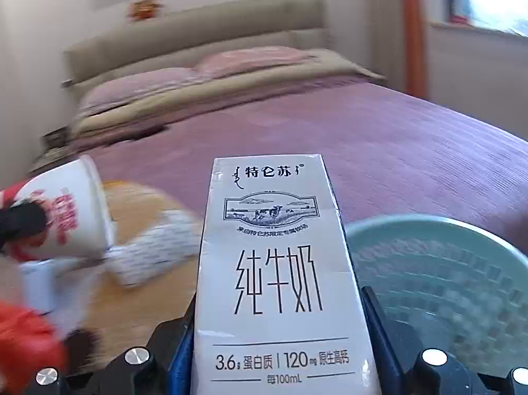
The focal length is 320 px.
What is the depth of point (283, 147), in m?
1.019
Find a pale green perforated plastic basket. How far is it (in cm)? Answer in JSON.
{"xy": [475, 298], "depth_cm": 33.3}
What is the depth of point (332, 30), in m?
2.305
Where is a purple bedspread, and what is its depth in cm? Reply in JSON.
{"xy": [397, 153], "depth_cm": 89.9}
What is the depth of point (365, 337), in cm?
9.1
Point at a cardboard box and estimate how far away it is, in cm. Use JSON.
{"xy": [284, 383], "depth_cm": 8.1}
